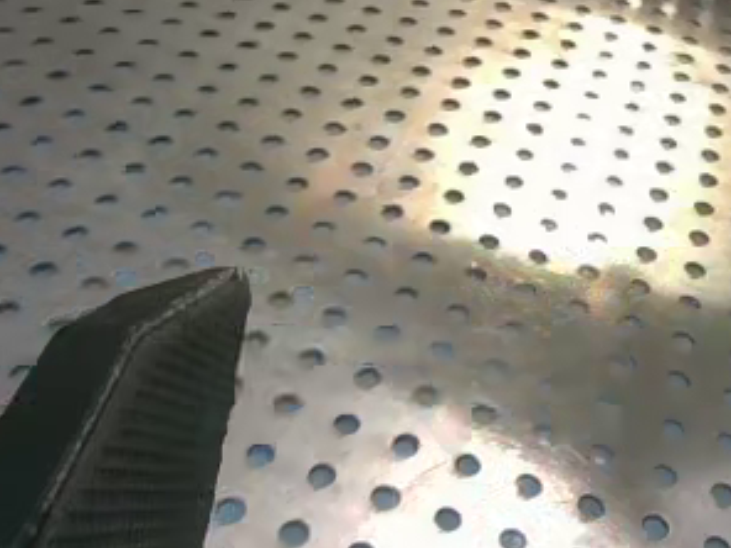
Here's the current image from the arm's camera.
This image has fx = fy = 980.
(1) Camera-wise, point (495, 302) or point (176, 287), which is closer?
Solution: Point (176, 287).
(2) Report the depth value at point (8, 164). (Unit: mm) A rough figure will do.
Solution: 296 millimeters.
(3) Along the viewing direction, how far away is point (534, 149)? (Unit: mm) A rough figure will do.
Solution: 318 millimeters.
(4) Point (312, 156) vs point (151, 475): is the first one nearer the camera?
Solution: No.
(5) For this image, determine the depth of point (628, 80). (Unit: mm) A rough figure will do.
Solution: 352 millimeters.
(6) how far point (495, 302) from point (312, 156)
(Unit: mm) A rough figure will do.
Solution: 81 millimeters.
